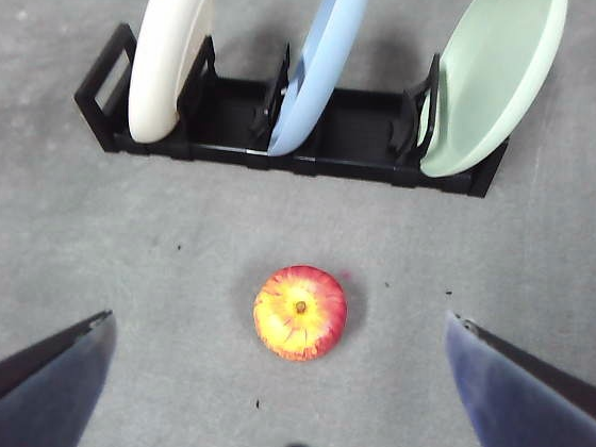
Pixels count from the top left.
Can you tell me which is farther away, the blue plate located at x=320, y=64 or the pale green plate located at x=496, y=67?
Looks like the pale green plate.

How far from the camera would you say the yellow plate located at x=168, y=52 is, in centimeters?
Around 38.6 cm.

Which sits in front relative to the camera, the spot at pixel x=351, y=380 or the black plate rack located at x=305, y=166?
The spot at pixel x=351, y=380 sits closer.

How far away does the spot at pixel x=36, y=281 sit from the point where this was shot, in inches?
Depth: 17.3 in.

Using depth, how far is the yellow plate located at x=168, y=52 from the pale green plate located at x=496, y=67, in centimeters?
~28.3 cm

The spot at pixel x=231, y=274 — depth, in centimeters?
About 43.7 cm.

